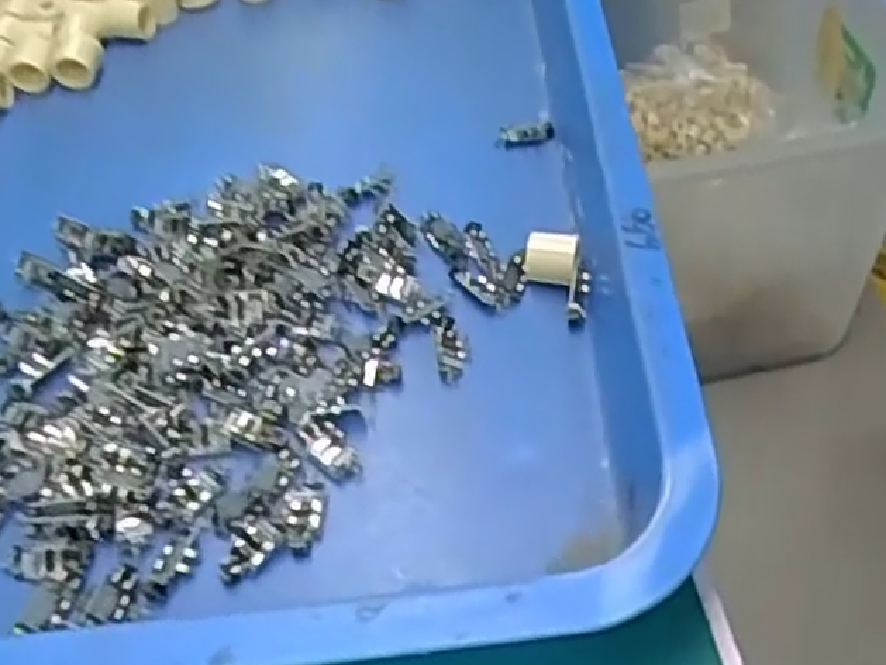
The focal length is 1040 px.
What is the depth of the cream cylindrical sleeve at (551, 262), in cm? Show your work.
Edge pixels: (523, 259), (577, 259)
Actual size ~ 2.0 cm
Apparent size = 577 - 523 = 54 px
Distance = focal length * actual size / apparent size = 1040 * 2.0 / 54 = 38.5 cm
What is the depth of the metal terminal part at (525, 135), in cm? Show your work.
Edge pixels: (496, 140), (555, 130)
Actual size ~ 2.6 cm
Apparent size = sqrt((555 - 496)**2 + (140 - 130)**2) = 60 px
Distance = focal length * actual size / apparent size = 1040 * 2.6 / 60 = 45.1 cm
